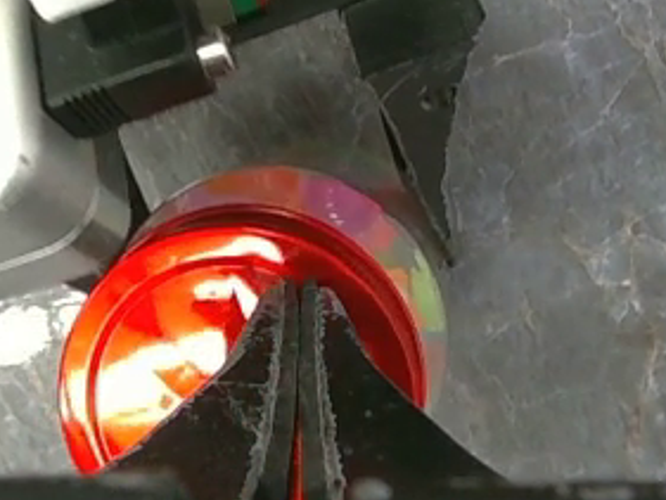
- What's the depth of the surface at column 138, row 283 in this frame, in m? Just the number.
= 0.156
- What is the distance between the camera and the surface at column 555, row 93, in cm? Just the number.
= 27.3
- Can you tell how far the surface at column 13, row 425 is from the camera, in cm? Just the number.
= 30.3
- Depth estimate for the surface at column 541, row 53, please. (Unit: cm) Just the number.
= 27.1
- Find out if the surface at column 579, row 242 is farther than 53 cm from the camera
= No
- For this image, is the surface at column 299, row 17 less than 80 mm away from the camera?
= No
